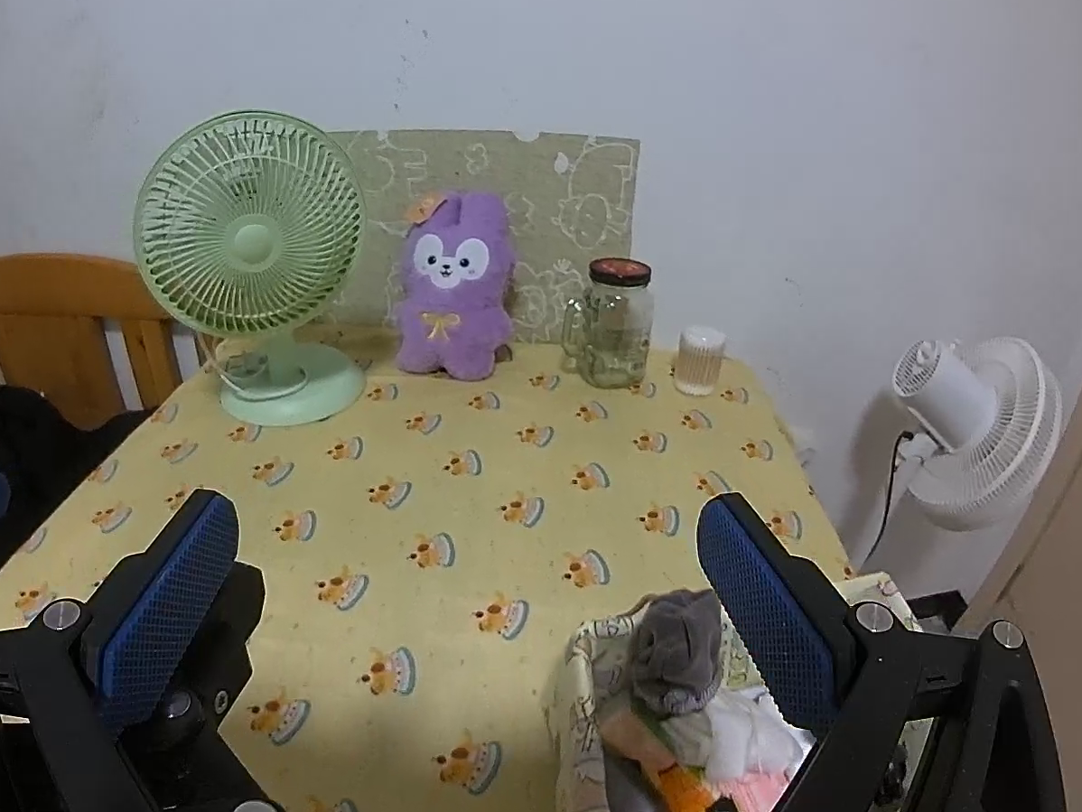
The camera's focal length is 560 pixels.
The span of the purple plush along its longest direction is 224 millimeters.
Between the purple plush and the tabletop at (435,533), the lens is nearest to the tabletop.
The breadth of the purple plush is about 127 millimeters.
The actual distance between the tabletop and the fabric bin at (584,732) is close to 257 millimeters.
